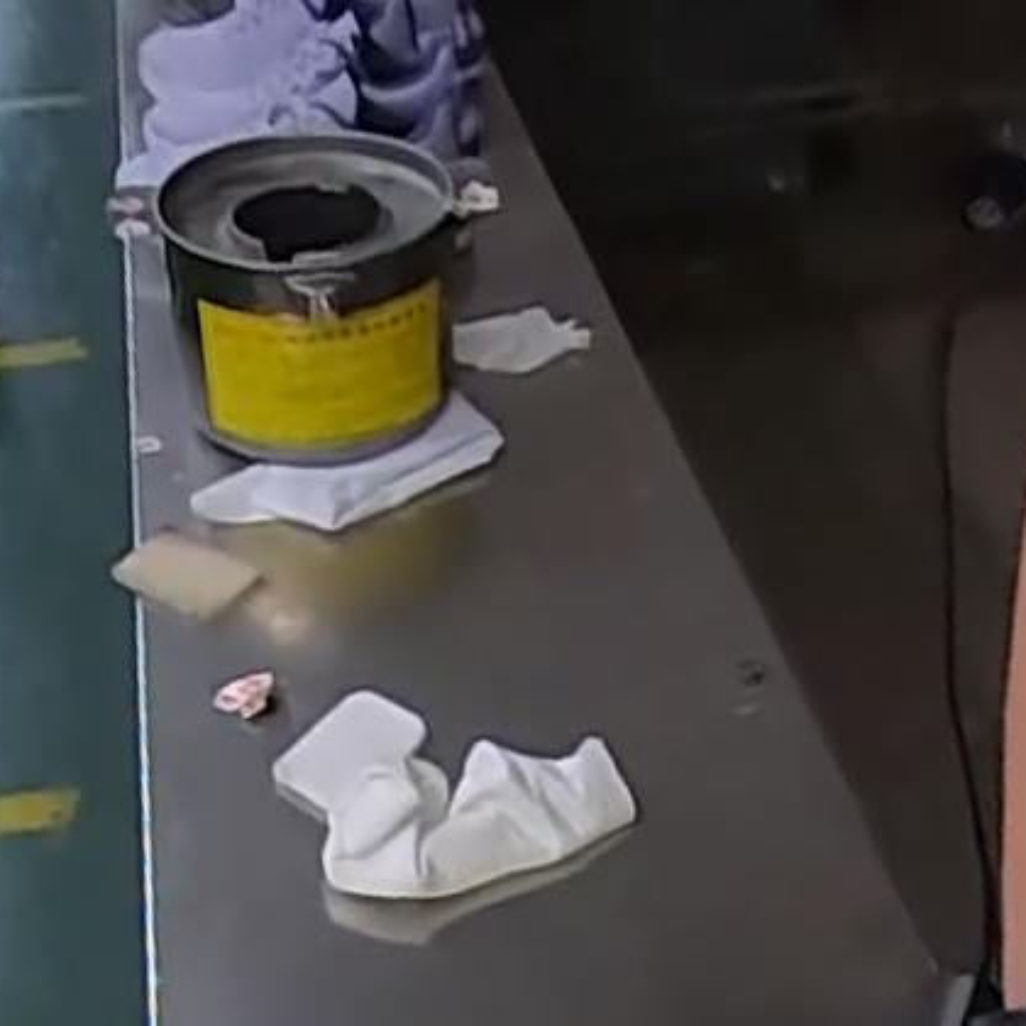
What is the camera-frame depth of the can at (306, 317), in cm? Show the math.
Opposite edges: (306, 130), (306, 464)
Physical size parallel to the image plane: about 16.8 cm
Size in pixels = 464 - 130 = 334 px
Focal length: about 1620 px
Distance from the camera = focal length * physical size / size in pixels = 1620 * 16.8 / 334 = 81.5 cm
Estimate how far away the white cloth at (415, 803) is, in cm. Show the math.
Opposite edges: (277, 757), (625, 828)
Physical size parallel to the image plane: about 13.8 cm
Size in pixels = sqrt((625 - 277)^2 + (828 - 757)^2) = 355 px
Distance from the camera = focal length * physical size / size in pixels = 1620 * 13.8 / 355 = 63.0 cm
